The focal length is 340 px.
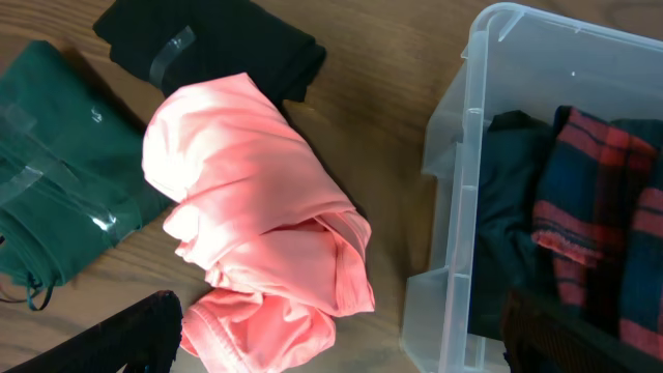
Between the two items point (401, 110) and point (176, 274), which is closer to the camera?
point (176, 274)

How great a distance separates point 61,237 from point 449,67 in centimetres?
39.0

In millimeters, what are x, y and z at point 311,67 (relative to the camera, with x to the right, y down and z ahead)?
(-23, -118, 331)

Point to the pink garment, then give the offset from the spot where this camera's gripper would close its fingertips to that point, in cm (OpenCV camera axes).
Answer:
(260, 219), offset (-5.3, -1.0, 15.0)

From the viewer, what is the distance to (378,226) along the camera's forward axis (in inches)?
12.55

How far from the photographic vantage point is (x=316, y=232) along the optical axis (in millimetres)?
269

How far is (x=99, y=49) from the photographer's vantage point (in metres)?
0.328

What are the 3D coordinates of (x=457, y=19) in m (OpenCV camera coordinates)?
(0.142, -0.194, 0.386)

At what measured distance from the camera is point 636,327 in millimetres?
176

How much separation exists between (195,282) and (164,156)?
109mm

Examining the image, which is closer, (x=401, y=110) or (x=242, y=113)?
(x=242, y=113)

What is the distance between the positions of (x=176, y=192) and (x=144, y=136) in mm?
69

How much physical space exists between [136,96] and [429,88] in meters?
0.296

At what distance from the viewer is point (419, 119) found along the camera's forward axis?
1.149ft

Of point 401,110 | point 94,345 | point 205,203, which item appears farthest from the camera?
point 401,110

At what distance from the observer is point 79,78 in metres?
0.292

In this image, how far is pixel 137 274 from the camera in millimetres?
284

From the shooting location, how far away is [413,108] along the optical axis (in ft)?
1.157
